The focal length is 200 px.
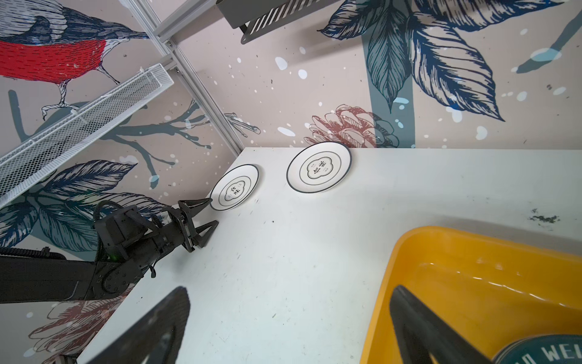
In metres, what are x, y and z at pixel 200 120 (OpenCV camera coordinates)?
(-0.322, -0.200, 0.740)

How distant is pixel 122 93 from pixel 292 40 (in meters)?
0.451

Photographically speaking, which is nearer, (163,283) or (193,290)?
(193,290)

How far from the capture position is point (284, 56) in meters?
0.497

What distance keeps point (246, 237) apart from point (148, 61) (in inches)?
22.00

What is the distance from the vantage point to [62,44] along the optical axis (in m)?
0.466

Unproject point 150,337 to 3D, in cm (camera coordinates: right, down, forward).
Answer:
(-4.8, 5.1, 7.1)

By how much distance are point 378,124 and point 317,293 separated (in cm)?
38.1

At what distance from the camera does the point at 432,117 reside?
1.405 feet

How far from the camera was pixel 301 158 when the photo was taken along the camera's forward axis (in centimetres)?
60.7

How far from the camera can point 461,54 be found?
34.1cm

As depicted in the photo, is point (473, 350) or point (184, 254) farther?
point (184, 254)

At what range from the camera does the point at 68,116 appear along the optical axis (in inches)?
17.94

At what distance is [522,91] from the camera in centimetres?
33.5

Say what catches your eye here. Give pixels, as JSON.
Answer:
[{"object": "lettered plate", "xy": [547, 352]}]

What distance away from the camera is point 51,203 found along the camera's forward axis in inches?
18.85

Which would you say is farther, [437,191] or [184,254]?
[184,254]

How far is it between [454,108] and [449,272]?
291mm
